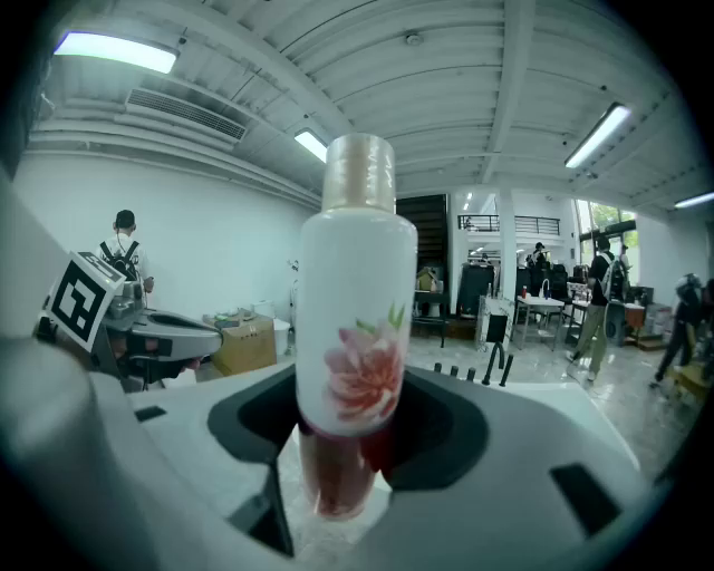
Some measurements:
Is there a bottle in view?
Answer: Yes.
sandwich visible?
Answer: No.
